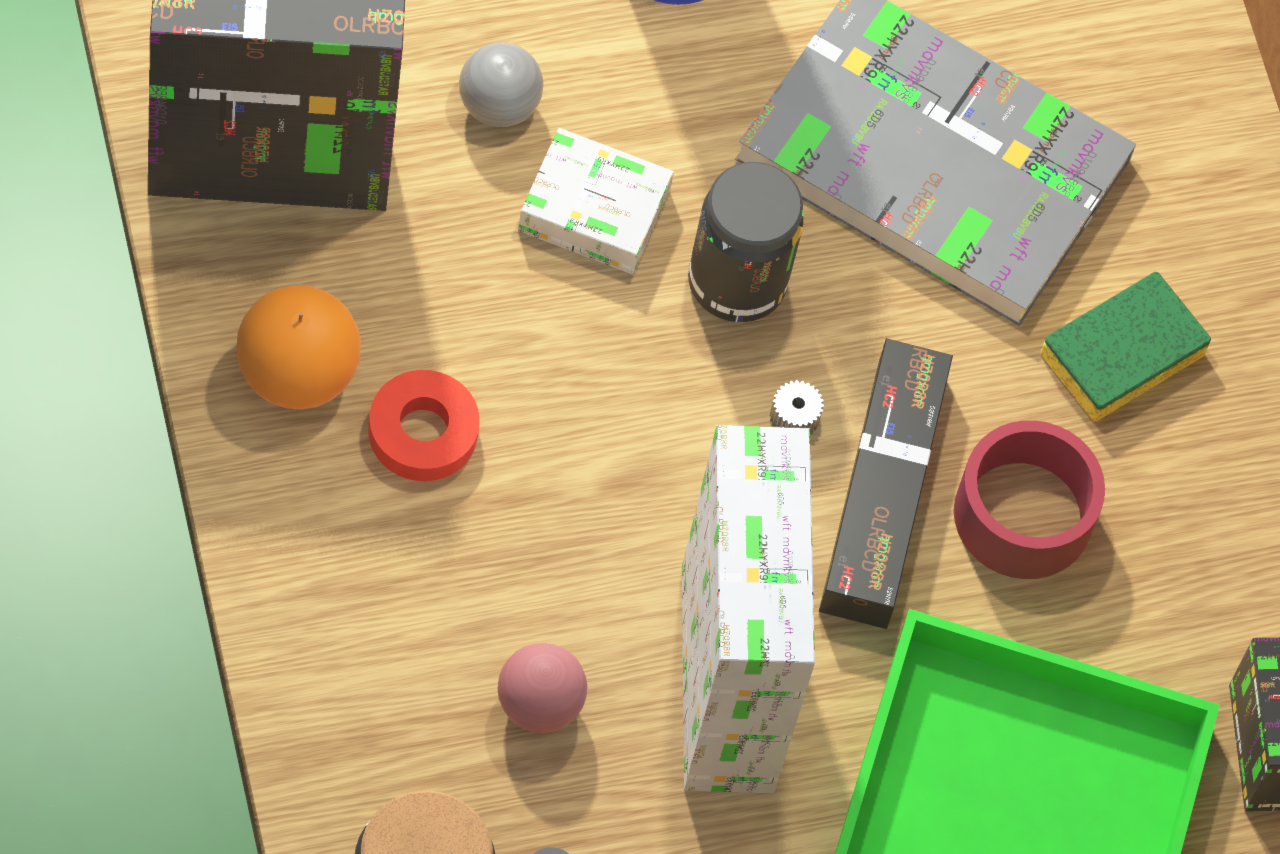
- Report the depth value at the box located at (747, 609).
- Approx. 3.02 metres
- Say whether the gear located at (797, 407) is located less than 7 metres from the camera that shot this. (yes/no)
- Yes
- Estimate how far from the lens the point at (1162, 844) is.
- Approx. 3.21 metres
